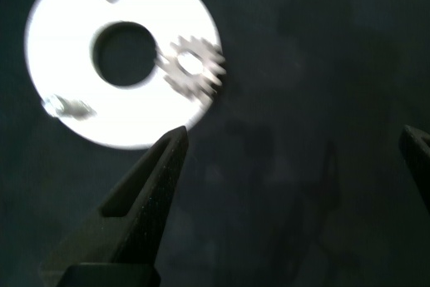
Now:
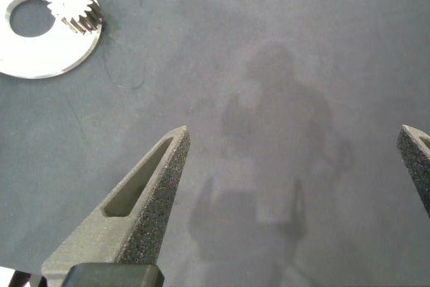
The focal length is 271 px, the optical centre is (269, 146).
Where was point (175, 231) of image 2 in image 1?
out of view
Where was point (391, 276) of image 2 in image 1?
out of view
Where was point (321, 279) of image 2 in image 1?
out of view
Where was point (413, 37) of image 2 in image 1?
out of view
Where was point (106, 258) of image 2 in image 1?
on the gripper
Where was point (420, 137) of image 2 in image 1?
on the gripper
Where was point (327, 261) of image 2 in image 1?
out of view
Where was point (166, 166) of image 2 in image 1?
on the gripper
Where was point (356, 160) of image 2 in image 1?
out of view
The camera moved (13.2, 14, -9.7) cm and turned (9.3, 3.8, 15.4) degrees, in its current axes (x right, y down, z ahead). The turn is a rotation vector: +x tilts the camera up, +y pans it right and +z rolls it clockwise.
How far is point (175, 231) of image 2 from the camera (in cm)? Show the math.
Same point in image 1: out of view, so can't triangulate
Depth by eye ~ 29.7 cm
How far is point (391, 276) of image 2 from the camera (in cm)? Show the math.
Same point in image 1: out of view, so can't triangulate
Depth by eye ~ 32.5 cm
